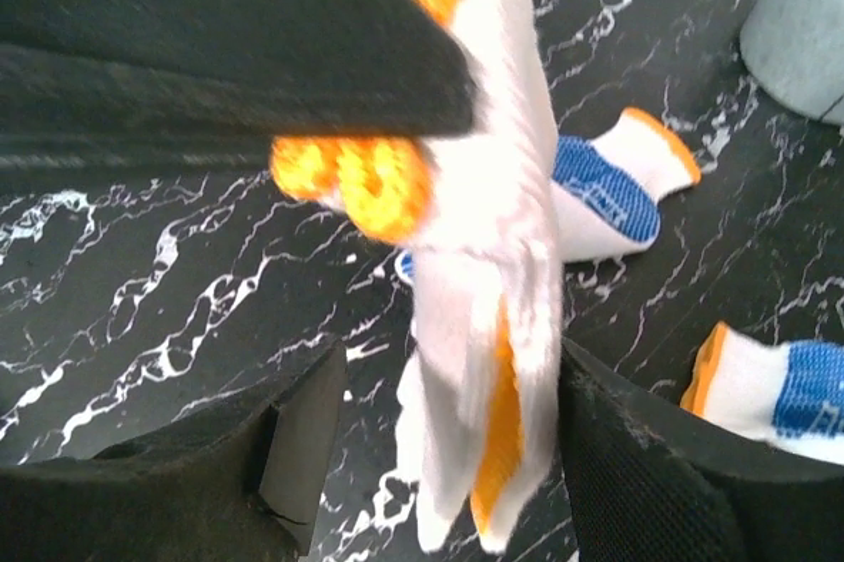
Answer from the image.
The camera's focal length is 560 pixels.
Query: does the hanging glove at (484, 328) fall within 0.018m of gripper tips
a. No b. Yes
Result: a
